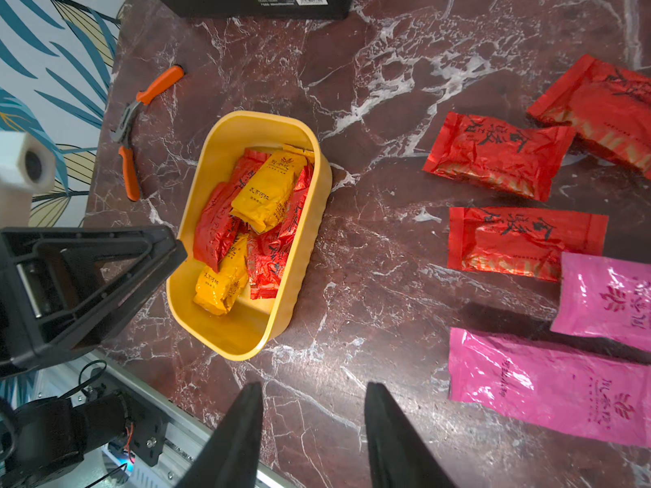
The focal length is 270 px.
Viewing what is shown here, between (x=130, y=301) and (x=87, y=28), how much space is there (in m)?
0.694

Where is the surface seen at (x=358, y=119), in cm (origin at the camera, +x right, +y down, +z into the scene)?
(3.7, -13.5, 32.0)

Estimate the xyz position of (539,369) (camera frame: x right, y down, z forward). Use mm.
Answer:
(156, 86, 211)

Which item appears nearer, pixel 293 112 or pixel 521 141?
pixel 521 141

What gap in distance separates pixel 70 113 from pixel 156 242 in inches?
24.38

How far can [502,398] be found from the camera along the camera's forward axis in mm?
217

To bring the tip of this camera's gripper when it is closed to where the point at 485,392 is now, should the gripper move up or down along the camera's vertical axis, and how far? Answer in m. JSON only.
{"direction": "down", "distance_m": 0.058}

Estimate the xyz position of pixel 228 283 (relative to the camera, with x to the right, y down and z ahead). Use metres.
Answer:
(-0.118, 0.044, 0.324)

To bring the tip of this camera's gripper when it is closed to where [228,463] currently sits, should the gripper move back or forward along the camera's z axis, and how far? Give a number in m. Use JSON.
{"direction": "back", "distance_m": 0.034}

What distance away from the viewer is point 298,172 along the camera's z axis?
0.304m

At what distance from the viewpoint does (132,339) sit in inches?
17.76

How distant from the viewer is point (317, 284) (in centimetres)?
32.5

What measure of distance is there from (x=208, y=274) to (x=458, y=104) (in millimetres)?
328

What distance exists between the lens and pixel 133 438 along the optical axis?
412 millimetres

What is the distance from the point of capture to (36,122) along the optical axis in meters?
0.497

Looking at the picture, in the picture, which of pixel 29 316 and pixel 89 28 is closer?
pixel 29 316

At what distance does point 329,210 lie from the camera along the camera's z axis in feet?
1.070

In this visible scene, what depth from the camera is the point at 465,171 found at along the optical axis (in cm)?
24.8

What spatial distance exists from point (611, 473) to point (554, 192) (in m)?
0.204

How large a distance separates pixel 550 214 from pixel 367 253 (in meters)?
0.156

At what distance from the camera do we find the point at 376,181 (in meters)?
0.306

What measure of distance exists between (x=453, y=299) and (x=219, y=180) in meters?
0.302

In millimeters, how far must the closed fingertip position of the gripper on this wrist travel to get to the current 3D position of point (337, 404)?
239

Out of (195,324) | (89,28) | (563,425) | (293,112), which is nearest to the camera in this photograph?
(563,425)

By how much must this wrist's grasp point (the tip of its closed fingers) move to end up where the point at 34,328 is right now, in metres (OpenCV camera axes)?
(-0.139, -0.010, 0.032)

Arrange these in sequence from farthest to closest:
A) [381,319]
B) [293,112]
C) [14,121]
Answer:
[14,121], [293,112], [381,319]

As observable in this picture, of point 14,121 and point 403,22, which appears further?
point 14,121
